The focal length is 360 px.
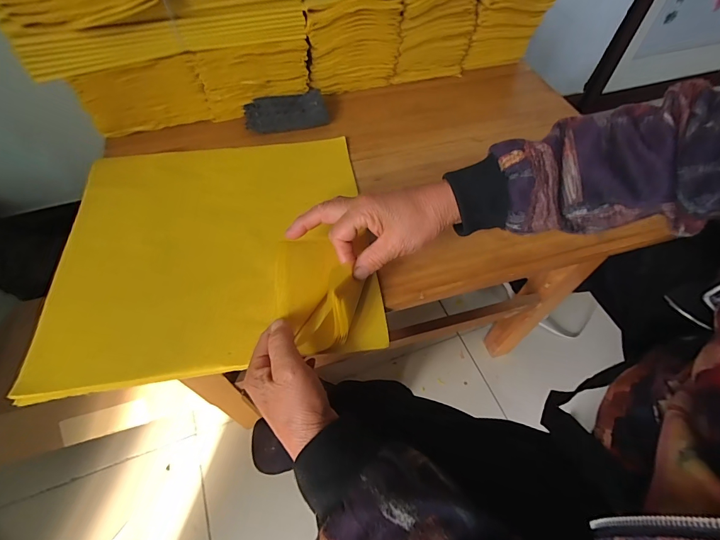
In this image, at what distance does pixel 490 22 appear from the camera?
0.553 m

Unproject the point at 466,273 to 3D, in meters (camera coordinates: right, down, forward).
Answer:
(0.113, 0.004, 0.382)

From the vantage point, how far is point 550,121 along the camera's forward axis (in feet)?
1.789

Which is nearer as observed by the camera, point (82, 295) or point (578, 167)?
point (578, 167)

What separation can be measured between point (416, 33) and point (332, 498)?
57.9 cm

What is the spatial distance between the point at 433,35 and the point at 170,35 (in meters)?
0.359

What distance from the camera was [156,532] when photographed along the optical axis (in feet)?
2.050

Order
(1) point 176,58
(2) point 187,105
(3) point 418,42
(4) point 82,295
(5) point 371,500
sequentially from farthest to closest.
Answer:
(3) point 418,42 > (2) point 187,105 > (1) point 176,58 > (4) point 82,295 > (5) point 371,500

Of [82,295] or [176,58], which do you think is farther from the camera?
[176,58]

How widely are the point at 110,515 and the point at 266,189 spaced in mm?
665

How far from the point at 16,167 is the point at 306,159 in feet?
2.390

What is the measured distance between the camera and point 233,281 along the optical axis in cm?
36.7

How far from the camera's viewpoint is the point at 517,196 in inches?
11.61

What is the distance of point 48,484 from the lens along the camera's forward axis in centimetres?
66.5

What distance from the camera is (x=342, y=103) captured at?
54.3cm

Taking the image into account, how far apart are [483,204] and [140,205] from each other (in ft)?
1.223

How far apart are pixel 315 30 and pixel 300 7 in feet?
0.095

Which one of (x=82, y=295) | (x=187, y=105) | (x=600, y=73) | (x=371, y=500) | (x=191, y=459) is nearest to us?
(x=371, y=500)

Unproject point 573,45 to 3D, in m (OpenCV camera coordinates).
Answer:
(0.661, -0.696, 1.116)

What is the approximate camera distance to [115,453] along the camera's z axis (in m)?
0.697

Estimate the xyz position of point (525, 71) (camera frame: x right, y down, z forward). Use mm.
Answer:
(279, -334, 606)

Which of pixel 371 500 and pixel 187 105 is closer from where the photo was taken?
pixel 371 500

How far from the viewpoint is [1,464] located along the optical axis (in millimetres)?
655
